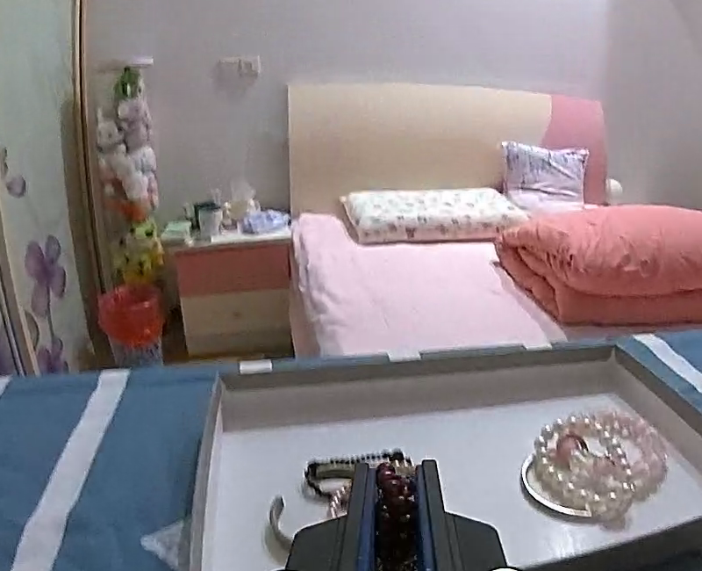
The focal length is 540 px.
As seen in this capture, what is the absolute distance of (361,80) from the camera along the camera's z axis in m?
2.180

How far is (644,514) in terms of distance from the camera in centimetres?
26.4

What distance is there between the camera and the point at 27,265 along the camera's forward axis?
1.500 meters

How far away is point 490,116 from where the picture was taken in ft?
7.335

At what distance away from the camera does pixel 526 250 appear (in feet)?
5.054

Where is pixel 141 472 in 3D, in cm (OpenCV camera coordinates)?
(-13.8, 11.7, 31.8)

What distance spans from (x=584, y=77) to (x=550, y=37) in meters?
0.262

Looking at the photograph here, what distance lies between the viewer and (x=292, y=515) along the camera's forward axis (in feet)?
0.926

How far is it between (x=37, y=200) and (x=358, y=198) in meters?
1.211

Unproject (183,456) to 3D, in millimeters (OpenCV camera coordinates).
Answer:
(-113, 111, 337)

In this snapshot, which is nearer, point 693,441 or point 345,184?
point 693,441

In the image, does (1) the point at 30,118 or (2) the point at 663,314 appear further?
(1) the point at 30,118

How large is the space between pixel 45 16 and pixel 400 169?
1.562 metres

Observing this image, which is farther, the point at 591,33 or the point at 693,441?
the point at 591,33

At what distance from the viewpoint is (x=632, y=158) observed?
2.454 meters

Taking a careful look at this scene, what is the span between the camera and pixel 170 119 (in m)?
2.097

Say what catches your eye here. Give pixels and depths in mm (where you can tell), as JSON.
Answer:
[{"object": "silver cuff", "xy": [274, 517], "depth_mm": 270}, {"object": "dark red bead bracelet", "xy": [395, 520]}, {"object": "dark bead string", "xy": [349, 463]}, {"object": "nightstand", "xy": [231, 292], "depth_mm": 2013}, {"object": "pink bed", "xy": [424, 292], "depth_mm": 1461}]

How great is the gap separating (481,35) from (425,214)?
0.952m
